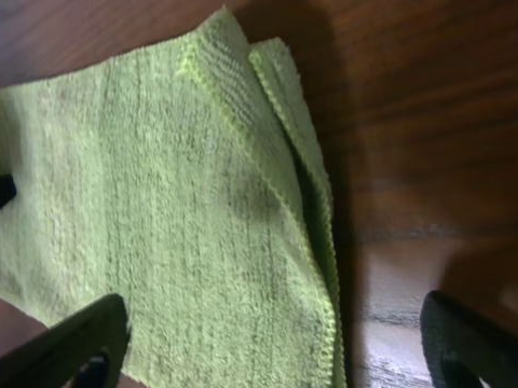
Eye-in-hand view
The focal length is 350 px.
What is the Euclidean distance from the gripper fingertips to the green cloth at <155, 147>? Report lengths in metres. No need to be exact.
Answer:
0.10 m in a straight line.
